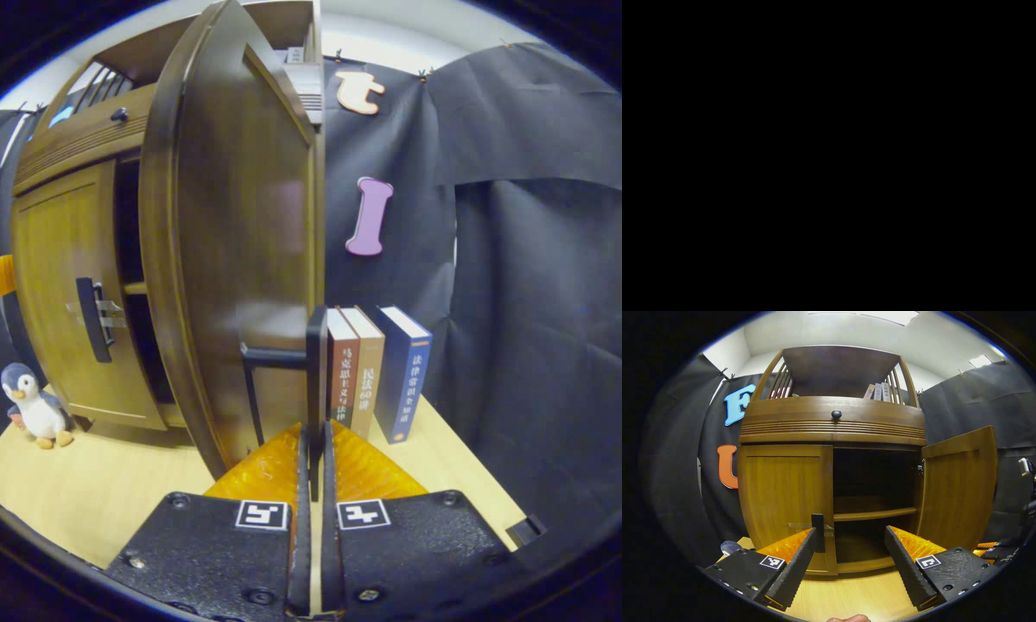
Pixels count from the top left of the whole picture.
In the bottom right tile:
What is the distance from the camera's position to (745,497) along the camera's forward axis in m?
0.317

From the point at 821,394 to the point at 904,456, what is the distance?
59.6 cm

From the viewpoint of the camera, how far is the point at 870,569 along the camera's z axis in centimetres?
33.1

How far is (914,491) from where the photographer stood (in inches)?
14.13

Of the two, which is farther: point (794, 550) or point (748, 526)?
point (748, 526)

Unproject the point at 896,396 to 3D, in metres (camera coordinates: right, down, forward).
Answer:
(0.283, -0.359, 0.483)

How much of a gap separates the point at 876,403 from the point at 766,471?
13.88 inches

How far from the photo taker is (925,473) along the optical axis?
0.990 ft

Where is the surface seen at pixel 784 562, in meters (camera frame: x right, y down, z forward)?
(-0.035, 0.073, 0.070)

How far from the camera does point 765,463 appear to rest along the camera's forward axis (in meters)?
0.319

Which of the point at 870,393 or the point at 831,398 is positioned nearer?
the point at 831,398

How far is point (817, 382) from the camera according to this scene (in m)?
0.659

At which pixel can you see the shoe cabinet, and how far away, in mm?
[833, 425], 320 mm

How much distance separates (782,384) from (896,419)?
568 mm

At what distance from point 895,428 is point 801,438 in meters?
0.246

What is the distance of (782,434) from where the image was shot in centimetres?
31.2

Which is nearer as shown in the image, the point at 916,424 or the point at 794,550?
the point at 794,550

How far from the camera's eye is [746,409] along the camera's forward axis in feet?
1.057

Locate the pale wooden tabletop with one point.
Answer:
(851, 596)
